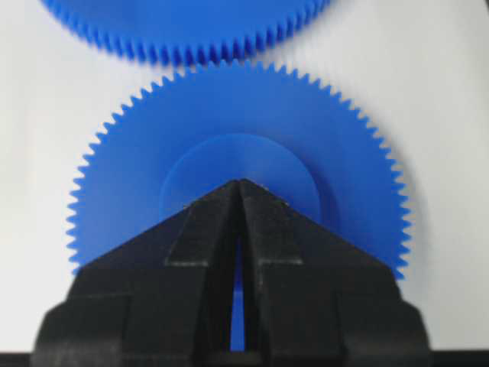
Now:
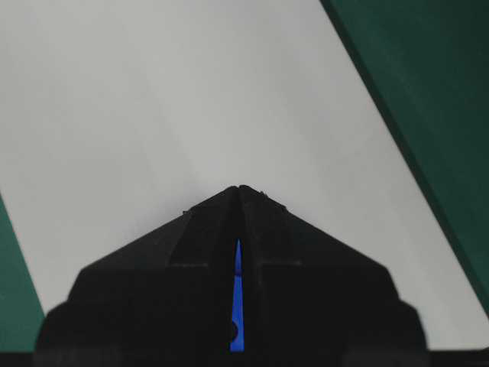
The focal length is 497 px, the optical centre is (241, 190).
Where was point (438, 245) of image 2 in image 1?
out of view
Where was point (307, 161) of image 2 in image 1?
out of view
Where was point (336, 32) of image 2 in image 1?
out of view
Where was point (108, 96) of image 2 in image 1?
out of view
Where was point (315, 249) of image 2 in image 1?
on the gripper
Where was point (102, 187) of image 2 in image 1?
out of view
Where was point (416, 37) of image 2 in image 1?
out of view
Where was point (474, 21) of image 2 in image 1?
out of view
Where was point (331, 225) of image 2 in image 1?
out of view
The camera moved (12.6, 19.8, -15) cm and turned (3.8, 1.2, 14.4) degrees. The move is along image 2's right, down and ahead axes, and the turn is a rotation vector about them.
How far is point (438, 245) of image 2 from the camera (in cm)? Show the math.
In image 1: out of view, so can't triangulate
Depth by eye ≈ 28.2 cm
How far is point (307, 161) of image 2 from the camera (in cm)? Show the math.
In image 1: out of view, so can't triangulate
Depth by eye ≈ 29.5 cm
